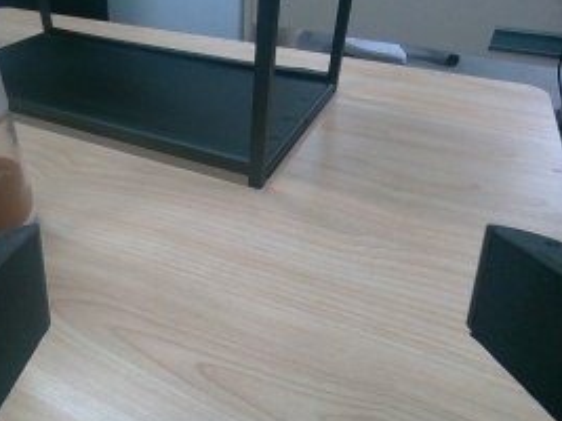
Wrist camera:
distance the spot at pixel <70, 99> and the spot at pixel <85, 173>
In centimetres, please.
13.5
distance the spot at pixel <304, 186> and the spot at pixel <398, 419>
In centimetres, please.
20.7
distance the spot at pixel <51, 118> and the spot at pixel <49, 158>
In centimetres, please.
7.8
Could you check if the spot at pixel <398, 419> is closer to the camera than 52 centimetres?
yes
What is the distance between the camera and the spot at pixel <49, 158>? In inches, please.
15.4
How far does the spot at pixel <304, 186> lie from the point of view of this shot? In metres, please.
0.398
